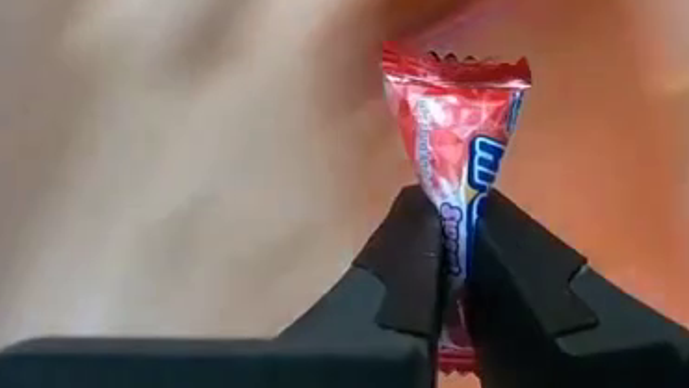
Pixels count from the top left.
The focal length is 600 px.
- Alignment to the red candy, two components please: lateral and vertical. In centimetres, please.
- left: 0.2 cm, up: 2.5 cm
